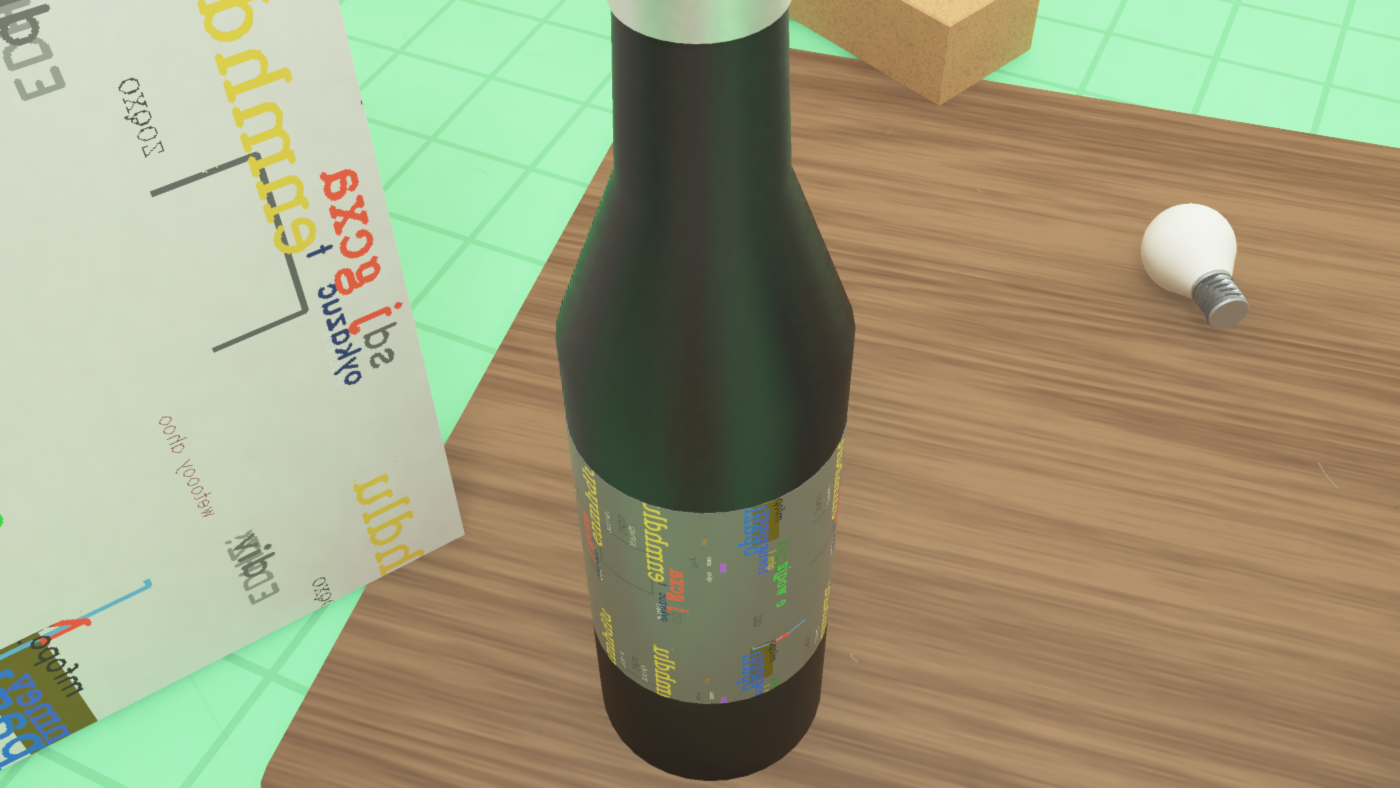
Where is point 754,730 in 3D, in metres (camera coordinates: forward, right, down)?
(0.349, 0.014, 0.083)

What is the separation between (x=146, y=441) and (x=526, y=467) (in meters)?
0.132

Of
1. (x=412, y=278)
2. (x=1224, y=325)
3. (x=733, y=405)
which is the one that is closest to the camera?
(x=733, y=405)

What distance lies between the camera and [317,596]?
397 mm

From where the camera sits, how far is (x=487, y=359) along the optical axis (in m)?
0.469

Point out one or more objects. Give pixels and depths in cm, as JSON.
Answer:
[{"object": "bulb", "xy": [1196, 261], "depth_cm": 45.9}]

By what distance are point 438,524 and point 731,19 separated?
0.231m

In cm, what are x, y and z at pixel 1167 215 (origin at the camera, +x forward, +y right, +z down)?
(46.8, 15.6, -5.9)

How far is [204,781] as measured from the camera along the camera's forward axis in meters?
0.369

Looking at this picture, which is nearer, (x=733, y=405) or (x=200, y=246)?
(x=733, y=405)

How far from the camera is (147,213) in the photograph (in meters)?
0.289

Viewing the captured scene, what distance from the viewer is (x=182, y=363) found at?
318mm

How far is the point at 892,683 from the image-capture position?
0.383 metres

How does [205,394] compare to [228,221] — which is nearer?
[228,221]

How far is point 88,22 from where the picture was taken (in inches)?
10.11

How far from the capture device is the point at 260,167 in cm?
29.7

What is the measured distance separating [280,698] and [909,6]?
0.338m

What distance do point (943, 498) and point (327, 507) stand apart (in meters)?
0.180
